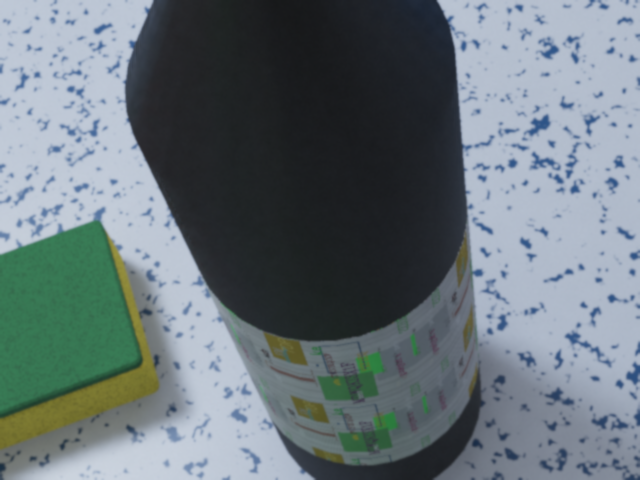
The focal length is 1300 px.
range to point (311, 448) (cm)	48.5
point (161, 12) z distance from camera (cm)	31.0
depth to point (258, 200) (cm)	31.8
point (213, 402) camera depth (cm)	55.1
